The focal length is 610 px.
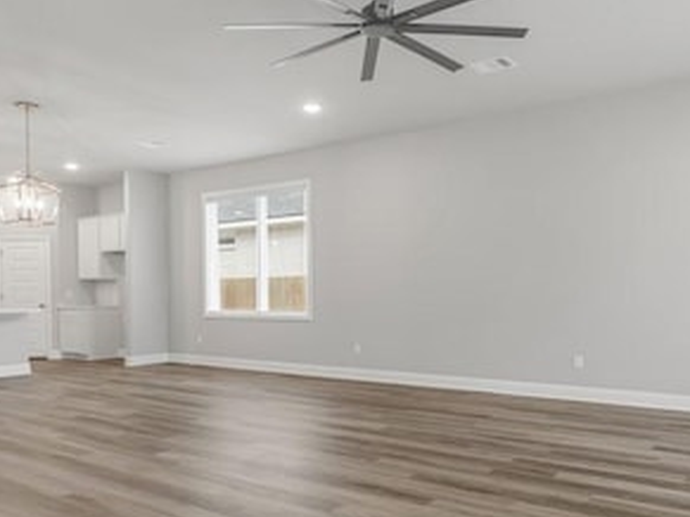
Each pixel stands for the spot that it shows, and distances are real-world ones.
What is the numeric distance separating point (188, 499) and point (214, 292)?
625 cm

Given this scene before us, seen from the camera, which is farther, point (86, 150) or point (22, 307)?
point (22, 307)

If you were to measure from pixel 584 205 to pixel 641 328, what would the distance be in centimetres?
127

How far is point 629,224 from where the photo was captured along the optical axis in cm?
553

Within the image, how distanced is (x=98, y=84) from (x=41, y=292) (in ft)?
19.8

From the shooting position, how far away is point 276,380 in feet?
23.8

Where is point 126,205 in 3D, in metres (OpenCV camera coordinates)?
(-3.19, -0.75, 9.11)

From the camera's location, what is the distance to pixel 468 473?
344 centimetres

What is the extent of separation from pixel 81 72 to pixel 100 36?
829 millimetres

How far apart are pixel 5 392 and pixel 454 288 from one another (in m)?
4.98

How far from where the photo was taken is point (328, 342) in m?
7.66

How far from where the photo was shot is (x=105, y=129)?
6915mm

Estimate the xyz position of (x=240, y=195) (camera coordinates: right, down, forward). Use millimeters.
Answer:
(-1468, -856, 8767)

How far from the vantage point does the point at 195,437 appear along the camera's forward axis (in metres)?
4.36

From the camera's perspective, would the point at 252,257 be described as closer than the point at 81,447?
No

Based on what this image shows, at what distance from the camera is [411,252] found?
696cm

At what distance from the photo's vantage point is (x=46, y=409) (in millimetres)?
5538

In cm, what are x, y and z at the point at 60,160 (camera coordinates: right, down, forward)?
(-390, -131, 858)

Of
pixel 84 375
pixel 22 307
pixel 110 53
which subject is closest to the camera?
pixel 110 53

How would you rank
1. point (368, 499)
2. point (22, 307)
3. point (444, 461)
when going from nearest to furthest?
point (368, 499) < point (444, 461) < point (22, 307)

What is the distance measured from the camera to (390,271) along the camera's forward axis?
7128 millimetres

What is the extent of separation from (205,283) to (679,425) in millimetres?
6562

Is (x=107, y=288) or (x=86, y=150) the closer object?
(x=86, y=150)
